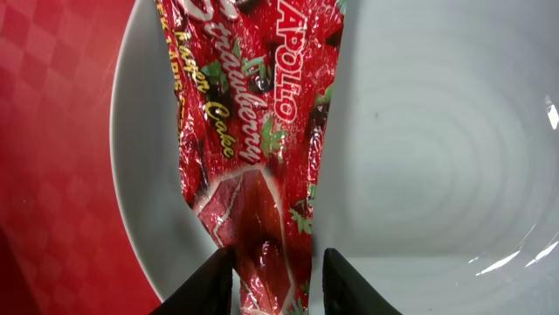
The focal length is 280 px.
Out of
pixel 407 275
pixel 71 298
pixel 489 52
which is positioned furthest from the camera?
pixel 71 298

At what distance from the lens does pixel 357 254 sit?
0.337 ft

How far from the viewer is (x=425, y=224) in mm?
94

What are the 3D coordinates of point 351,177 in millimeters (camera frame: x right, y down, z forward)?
(25, 7, 96)

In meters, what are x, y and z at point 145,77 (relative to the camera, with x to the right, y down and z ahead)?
(-0.041, -0.025, 0.088)

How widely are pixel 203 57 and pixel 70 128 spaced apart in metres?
0.078

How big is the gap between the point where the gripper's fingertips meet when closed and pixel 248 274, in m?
0.011

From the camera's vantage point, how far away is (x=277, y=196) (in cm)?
9.0

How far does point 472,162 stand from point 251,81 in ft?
0.236

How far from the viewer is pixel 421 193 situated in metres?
0.092

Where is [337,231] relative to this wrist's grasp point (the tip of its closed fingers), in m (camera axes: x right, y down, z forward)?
(0.022, -0.008, 0.007)

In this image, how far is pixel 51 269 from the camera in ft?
0.470

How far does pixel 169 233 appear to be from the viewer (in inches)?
4.28

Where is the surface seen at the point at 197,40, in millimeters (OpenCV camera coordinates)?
(-23, -33, 81)

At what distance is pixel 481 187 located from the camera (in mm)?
87

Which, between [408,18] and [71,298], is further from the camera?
[71,298]

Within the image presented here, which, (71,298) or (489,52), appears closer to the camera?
(489,52)

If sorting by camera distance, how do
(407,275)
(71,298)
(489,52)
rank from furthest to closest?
(71,298) > (407,275) > (489,52)

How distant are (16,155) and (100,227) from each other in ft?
0.167

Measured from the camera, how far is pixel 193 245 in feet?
0.369

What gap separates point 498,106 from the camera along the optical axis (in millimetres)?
81

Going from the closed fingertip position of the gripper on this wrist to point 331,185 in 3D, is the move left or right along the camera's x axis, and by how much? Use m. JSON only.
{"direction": "right", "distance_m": 0.019}

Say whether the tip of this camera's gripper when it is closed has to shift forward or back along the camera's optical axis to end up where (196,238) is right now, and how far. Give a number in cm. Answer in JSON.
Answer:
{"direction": "forward", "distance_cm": 1.8}

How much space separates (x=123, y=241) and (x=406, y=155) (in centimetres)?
12.4

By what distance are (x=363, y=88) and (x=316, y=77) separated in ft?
0.050

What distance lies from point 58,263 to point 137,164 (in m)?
0.090

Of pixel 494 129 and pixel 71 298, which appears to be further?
pixel 71 298
